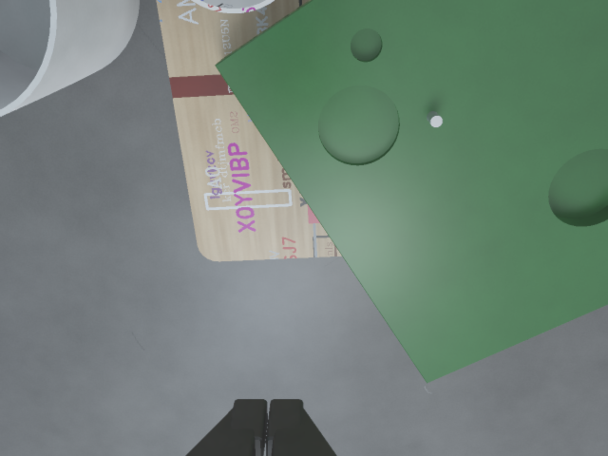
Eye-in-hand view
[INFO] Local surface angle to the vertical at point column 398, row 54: 90 deg
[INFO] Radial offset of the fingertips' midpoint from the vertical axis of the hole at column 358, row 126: 5 centimetres
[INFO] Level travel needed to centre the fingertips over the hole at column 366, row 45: 8 centimetres
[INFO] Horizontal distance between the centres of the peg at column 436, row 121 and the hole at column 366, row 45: 4 centimetres
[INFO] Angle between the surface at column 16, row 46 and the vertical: 90 deg
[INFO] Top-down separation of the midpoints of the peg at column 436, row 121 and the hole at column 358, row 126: 3 centimetres
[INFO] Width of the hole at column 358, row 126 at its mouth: 4 centimetres
